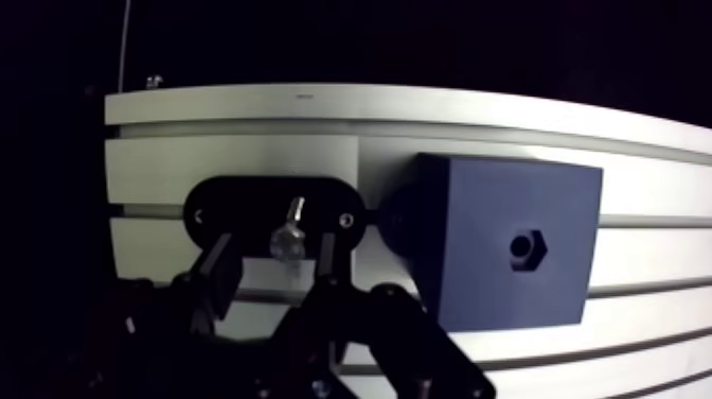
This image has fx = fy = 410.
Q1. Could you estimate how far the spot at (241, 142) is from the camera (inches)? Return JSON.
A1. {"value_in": 8.7}

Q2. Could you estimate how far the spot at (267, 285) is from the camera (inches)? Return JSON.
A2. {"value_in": 9.3}

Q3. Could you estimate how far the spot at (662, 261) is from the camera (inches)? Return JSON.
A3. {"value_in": 9.3}

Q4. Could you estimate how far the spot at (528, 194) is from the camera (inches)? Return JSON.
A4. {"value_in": 6.2}

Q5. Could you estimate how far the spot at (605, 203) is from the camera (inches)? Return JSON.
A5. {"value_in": 9.0}

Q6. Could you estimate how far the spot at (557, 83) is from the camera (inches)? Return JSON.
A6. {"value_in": 8.6}

